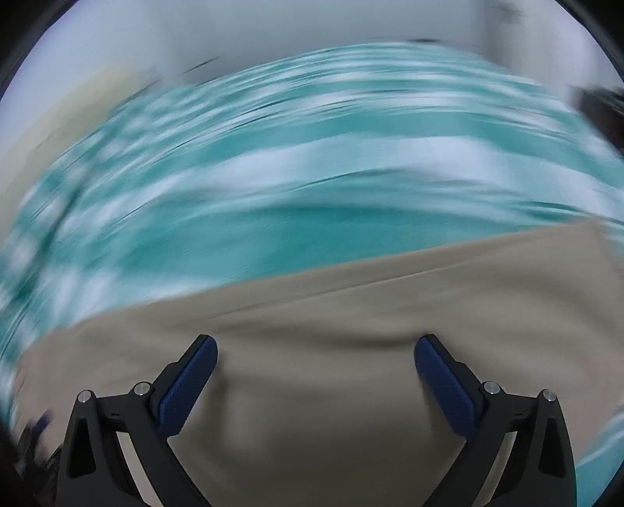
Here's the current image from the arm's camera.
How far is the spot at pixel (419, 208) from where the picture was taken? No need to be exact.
15 cm
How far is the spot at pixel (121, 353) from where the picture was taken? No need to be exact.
14 cm
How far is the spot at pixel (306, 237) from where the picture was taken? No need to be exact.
16 cm
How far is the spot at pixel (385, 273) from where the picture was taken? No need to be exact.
12 cm
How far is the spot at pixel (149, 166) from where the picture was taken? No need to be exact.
37 cm
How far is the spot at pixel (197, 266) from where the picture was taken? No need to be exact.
17 cm
